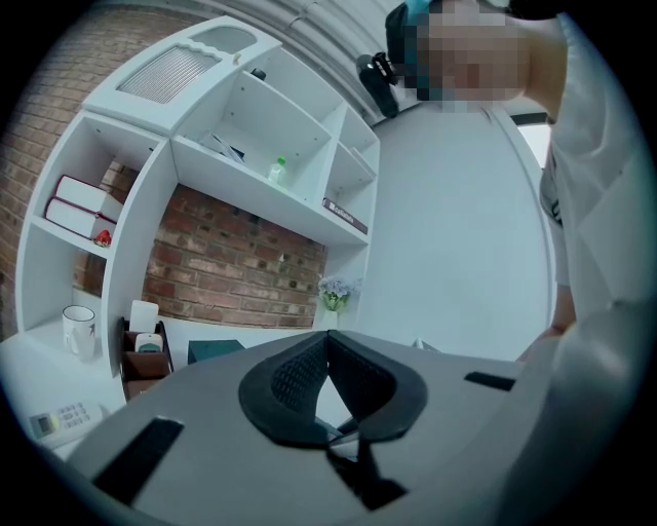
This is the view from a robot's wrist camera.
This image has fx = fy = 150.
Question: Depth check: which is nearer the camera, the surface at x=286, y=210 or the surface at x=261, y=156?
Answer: the surface at x=286, y=210

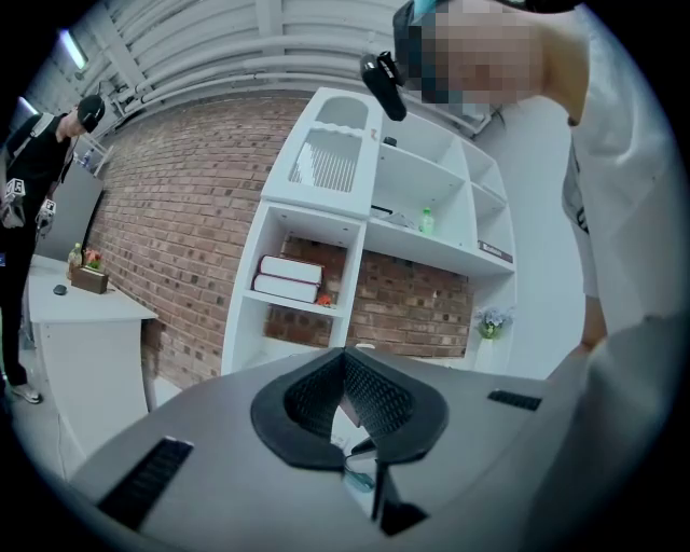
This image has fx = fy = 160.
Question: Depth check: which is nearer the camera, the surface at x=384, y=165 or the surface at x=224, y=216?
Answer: the surface at x=384, y=165

